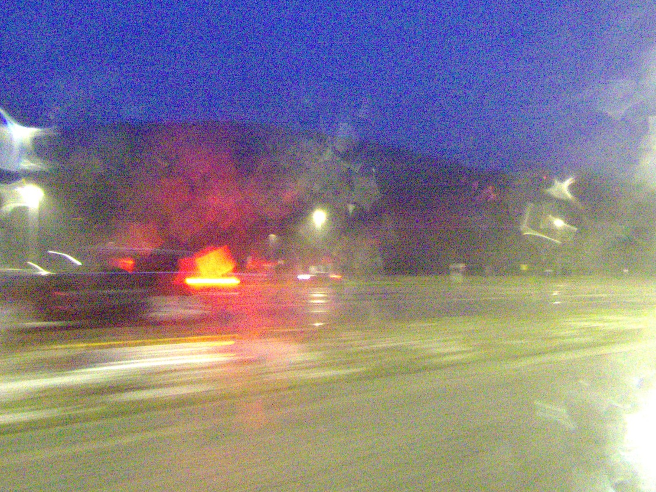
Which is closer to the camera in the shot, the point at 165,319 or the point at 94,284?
the point at 94,284

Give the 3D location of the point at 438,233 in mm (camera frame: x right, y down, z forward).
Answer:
(16443, -1830, 64202)

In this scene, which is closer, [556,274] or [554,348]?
[554,348]

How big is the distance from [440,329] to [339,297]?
19.4 ft

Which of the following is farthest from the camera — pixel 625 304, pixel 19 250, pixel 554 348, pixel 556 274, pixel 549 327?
pixel 556 274

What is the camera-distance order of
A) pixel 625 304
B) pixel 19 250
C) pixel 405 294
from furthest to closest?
pixel 405 294, pixel 625 304, pixel 19 250

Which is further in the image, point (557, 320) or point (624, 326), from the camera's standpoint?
point (557, 320)

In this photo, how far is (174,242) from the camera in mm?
8438

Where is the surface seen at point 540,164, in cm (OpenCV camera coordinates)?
(1621, -600, 3295)

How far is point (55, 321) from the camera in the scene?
710 cm

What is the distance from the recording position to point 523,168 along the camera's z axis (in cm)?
3416

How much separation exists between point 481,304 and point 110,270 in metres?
9.57

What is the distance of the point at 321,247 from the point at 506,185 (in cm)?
3747

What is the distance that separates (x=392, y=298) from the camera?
13207 millimetres

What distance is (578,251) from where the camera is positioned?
100 ft

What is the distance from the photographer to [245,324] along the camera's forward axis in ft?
26.7

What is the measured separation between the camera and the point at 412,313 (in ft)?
29.3

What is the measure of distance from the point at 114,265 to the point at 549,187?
34.3m

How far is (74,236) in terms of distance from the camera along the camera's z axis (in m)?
7.44

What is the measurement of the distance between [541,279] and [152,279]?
2360 centimetres

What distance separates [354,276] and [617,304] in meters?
14.0

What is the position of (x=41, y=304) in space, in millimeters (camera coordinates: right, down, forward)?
(-4798, 932, 7076)

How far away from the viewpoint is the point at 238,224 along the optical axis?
343 inches
